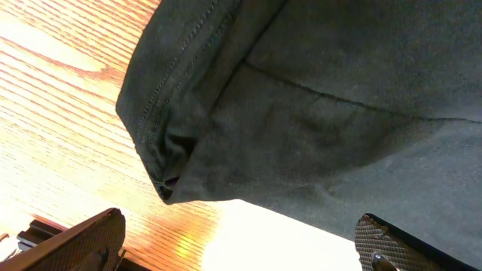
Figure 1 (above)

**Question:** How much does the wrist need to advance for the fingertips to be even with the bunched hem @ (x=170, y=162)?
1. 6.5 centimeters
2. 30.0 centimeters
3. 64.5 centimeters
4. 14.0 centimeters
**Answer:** 1

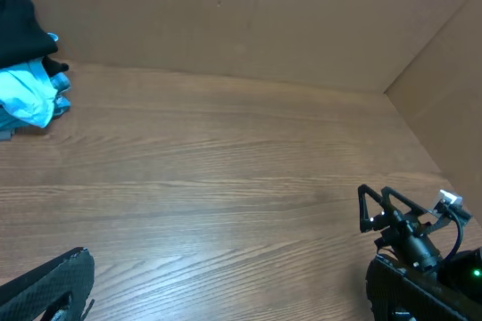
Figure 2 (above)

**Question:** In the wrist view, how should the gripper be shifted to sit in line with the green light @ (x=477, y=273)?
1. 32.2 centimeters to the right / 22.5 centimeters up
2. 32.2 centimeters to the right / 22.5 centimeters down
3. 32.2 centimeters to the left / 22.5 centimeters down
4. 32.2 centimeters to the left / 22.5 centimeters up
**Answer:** 2

